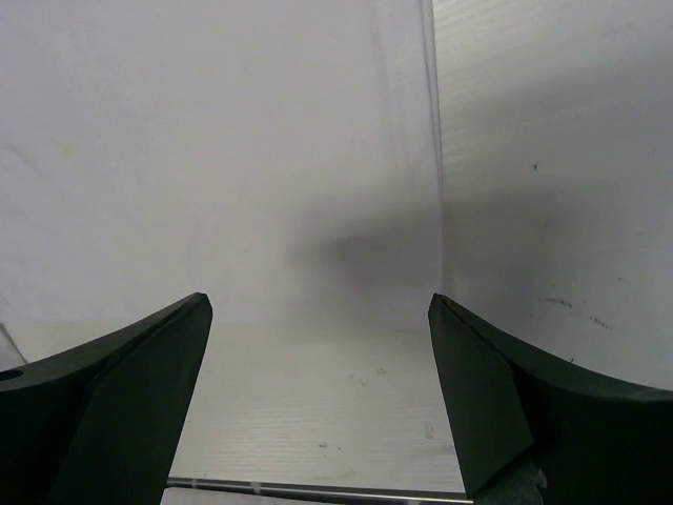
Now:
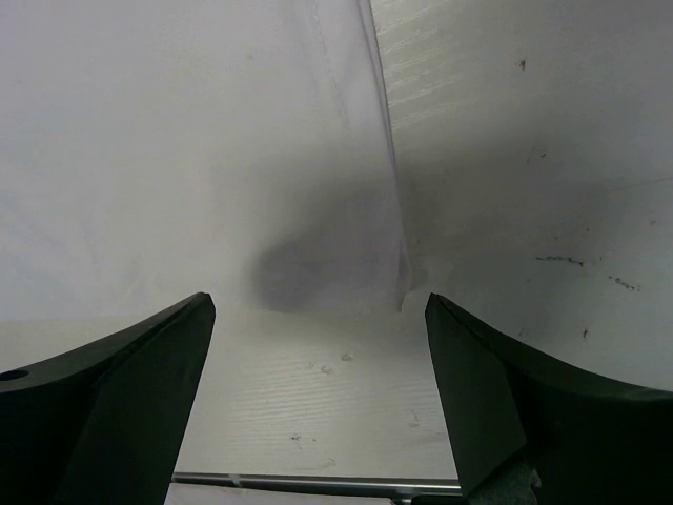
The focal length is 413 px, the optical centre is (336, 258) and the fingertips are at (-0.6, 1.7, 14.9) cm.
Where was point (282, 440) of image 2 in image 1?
[310, 447]
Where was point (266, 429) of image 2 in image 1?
[298, 436]
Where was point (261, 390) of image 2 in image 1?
[301, 398]
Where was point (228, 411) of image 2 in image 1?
[268, 418]
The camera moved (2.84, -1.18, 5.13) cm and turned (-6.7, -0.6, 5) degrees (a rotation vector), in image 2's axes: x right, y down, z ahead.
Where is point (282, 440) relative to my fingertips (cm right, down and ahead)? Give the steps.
Match in image 1: (310, 447)
Lens distortion: small
Corrected for the turn = (310, 447) rotated by (6.7, 0.6, -5) degrees = (329, 393)
Parallax in x = 329 - 282 = 47 px
Pixels from centre = 329 - 336 = -7 px
Depth = (focal length * move right - pixels from centre * move ahead) / parallax = (413 * 2.84 - (-7) * 5.13) / 47 = (1172.92 - (-35.91)) / 47 = 1208.83 / 47 = 25.7 cm
Right of the camera = (x - centre x) * depth / focal length = (282 - 336) * 25.7 / 413 = -3.4 cm
Down from the camera = (y - centre y) * depth / focal length = (440 - 258) * 25.7 / 413 = 11.3 cm
Offset = (right, down, depth) - fingertips = (-3.4, 11.3, 25.7) - (-0.6, 1.7, 14.9) = (-2.8, 9.6, 10.8) cm
Would the fingertips close on that exact spot? no
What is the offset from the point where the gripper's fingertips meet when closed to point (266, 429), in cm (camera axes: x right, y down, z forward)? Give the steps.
Match in image 1: (298, 436)
Lens distortion: small
Corrected for the turn = (298, 436) rotated by (6.7, 0.6, -5) degrees = (317, 383)
Parallax in x = 317 - 266 = 51 px
Pixels from centre = 317 - 336 = -19 px
Depth = (focal length * move right - pixels from centre * move ahead) / parallax = (413 * 2.84 - (-19) * 5.13) / 51 = (1172.92 - (-97.47)) / 51 = 1270.39 / 51 = 24.9 cm
Right of the camera = (x - centre x) * depth / focal length = (266 - 336) * 24.9 / 413 = -4.2 cm
Down from the camera = (y - centre y) * depth / focal length = (429 - 258) * 24.9 / 413 = 10.3 cm
Offset = (right, down, depth) - fingertips = (-4.2, 10.3, 24.9) - (-0.6, 1.7, 14.9) = (-3.6, 8.6, 10.0) cm
Would the fingertips close on that exact spot? no
